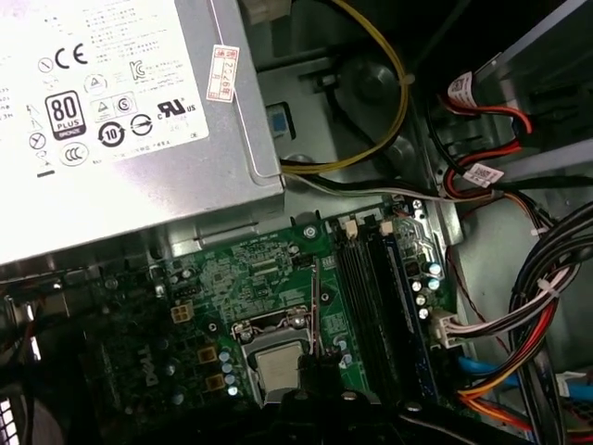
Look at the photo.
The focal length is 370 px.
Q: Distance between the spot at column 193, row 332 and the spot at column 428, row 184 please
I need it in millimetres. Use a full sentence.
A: distance from the spot at column 193, row 332 to the spot at column 428, row 184 is roughly 185 mm
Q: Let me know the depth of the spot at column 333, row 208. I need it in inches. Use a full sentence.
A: The spot at column 333, row 208 appears at a camera distance of 9.8 in.
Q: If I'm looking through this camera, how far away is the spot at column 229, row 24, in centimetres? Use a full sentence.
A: In this image, the depth of the spot at column 229, row 24 is roughly 9.7 cm.
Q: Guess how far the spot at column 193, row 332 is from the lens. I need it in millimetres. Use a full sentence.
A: The spot at column 193, row 332 is at a depth of 235 mm.
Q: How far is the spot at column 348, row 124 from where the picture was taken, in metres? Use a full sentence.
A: The spot at column 348, row 124 sits 0.251 m from the camera.
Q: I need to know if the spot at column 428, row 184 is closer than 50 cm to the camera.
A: Yes.
